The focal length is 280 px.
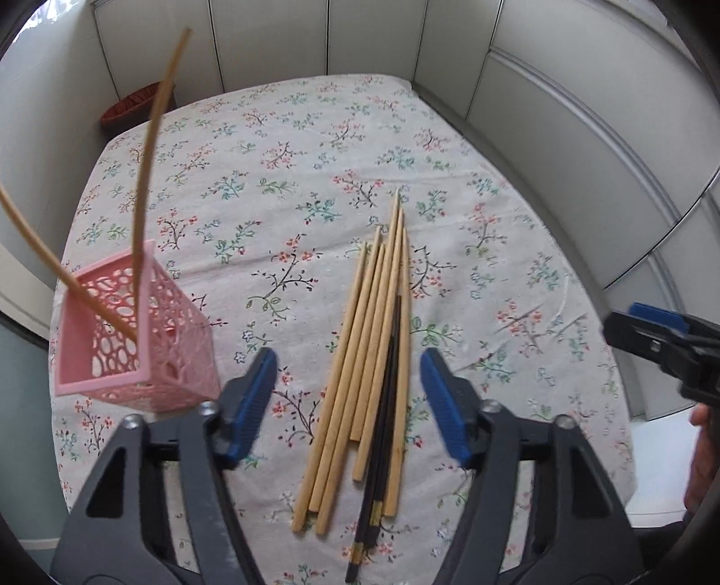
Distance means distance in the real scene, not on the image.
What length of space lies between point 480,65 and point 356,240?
0.88m

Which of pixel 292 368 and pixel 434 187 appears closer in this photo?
pixel 292 368

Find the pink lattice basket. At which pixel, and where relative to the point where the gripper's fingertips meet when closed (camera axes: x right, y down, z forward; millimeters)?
(131,333), offset (-144, -2, 10)

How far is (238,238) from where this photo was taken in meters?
0.24

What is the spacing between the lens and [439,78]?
82.6 cm

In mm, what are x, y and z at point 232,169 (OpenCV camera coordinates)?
(-134, -133, 283)

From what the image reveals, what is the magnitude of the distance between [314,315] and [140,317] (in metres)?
0.13

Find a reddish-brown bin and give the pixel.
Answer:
(134, 105)

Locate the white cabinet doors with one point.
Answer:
(369, 35)

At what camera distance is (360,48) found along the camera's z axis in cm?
77.6

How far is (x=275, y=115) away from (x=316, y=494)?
441 millimetres

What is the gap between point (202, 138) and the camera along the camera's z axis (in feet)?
1.03

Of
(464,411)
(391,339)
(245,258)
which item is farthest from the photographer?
(245,258)

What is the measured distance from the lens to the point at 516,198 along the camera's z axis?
0.29 meters

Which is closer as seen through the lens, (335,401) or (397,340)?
(335,401)

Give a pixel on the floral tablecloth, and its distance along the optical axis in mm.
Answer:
(293, 134), 318 mm

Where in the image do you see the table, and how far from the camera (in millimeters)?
[469, 152], 324 millimeters

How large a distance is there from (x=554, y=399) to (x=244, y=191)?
14.25 inches

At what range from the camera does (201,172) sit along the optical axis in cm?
27.9

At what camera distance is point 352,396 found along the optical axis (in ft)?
0.58

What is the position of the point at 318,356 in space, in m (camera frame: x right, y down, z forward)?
(-0.021, 0.052, 0.195)

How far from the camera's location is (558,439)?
0.05 m
